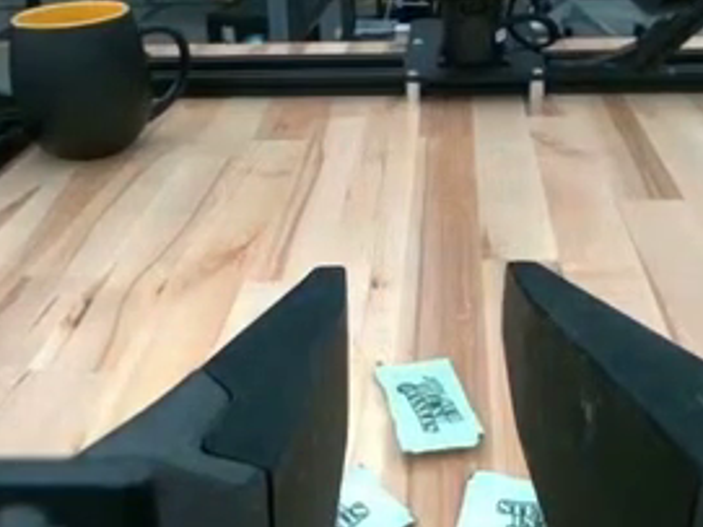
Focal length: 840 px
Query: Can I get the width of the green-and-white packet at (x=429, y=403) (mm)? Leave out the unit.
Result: 31
